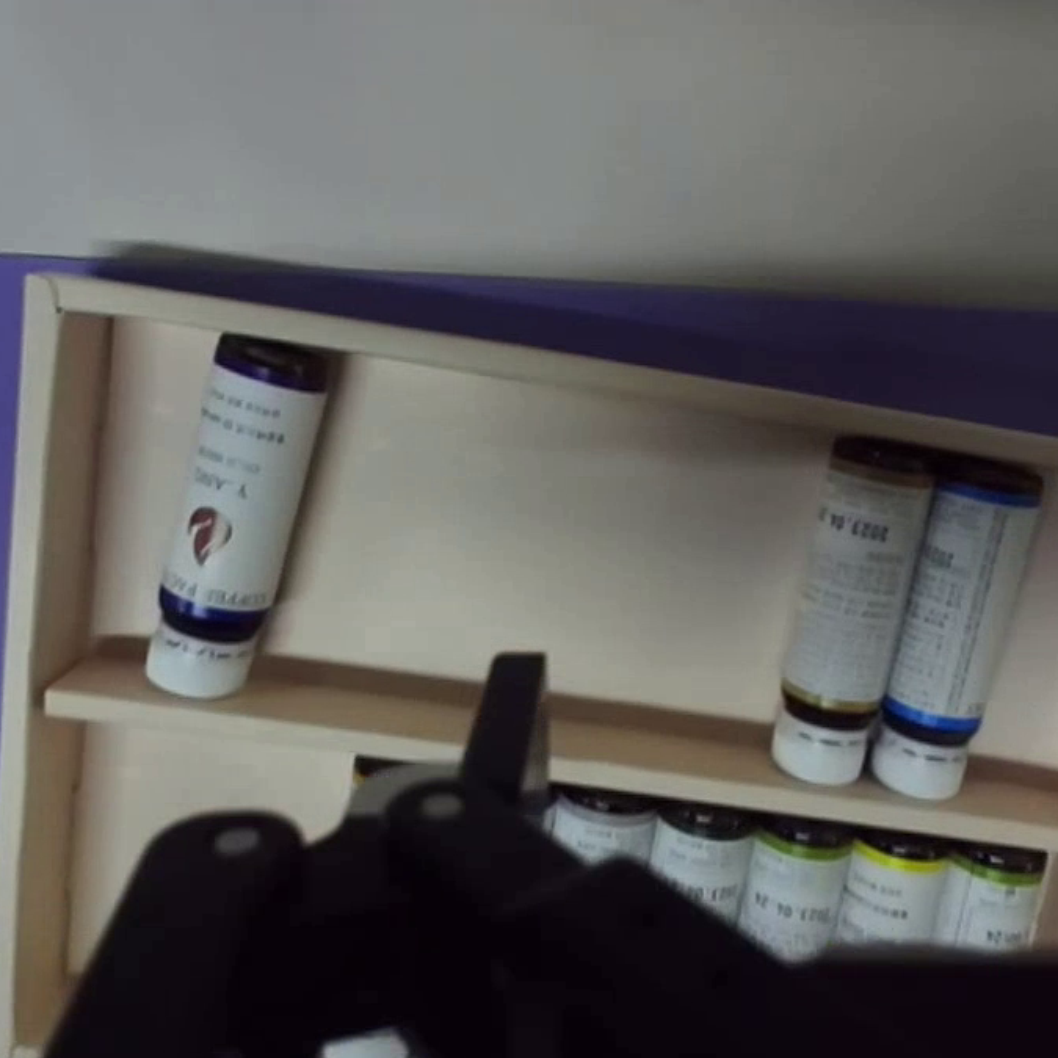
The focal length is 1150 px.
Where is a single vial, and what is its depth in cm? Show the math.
Pixel: (246, 485)
Endpoints: (196, 698), (278, 343)
Size in the image = sqrt((278 - 196)^2 + (698 - 343)^2) = 364 px
True size ≈ 8.0 cm
Depth = focal length * true size / size in the image = 1150 * 8.0 / 364 = 25.3 cm
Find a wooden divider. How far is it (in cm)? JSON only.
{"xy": [673, 753], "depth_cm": 26.9}
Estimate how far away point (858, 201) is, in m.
0.261
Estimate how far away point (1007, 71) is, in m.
0.257
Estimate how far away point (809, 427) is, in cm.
26.8
